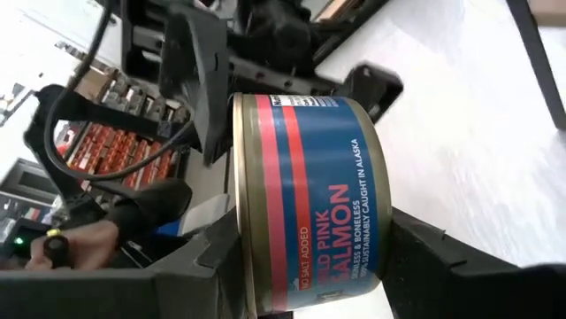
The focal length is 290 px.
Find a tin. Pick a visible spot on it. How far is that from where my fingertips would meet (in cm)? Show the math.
Where the fingertips would meet: at (312, 210), depth ≈ 10.9 cm
Tin: at (313, 196), depth ≈ 7.9 cm
Forward = object depth - fingertip depth = 7.9 - 10.9 = -3.0 cm
Right of the fingertips ≈ -0.3 cm
Down from the fingertips ≈ -0.9 cm
Straight-line distance = √(forward² + right² + down²) = √((-3.0)² + (-0.3)² + (-0.9)²) = 3.1 cm
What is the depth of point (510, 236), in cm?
24.9
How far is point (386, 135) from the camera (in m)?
0.406
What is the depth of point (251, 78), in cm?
18.4
